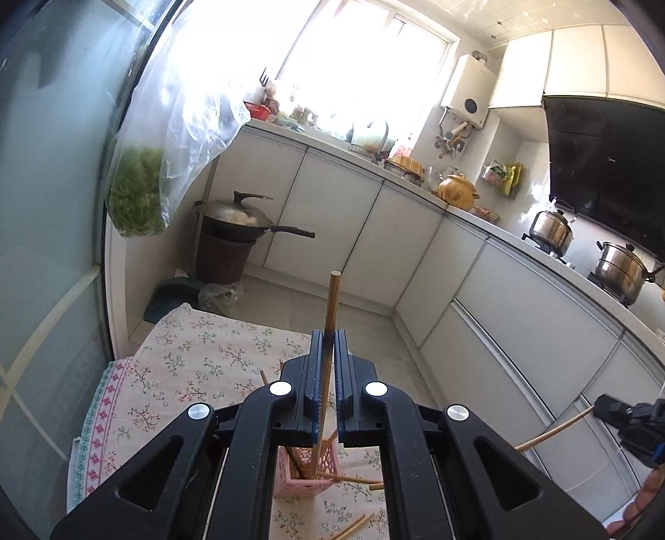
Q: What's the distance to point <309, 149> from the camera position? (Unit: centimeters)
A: Approximately 112.8 cm.
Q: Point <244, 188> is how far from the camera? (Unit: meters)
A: That's 1.154 m.
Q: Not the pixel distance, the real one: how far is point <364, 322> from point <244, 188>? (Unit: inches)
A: About 37.6 in.
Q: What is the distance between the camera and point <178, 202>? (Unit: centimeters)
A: About 25.4 cm.
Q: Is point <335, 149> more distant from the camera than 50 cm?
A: yes
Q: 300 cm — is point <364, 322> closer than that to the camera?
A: yes
